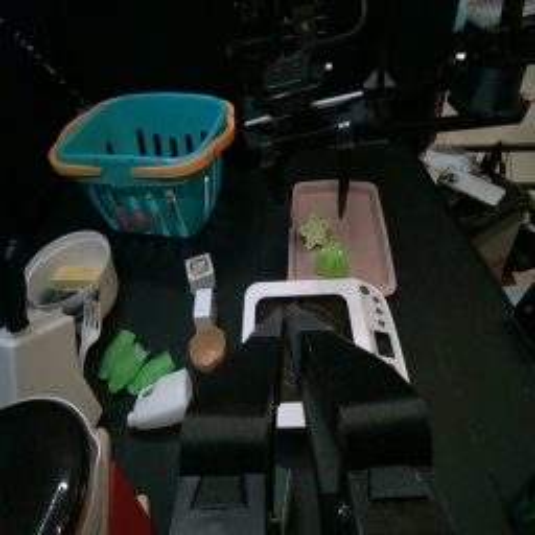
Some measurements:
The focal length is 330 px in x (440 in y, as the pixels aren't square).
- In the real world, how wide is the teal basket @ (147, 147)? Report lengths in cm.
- 23.8cm
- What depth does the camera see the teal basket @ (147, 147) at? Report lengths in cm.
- 57.4cm
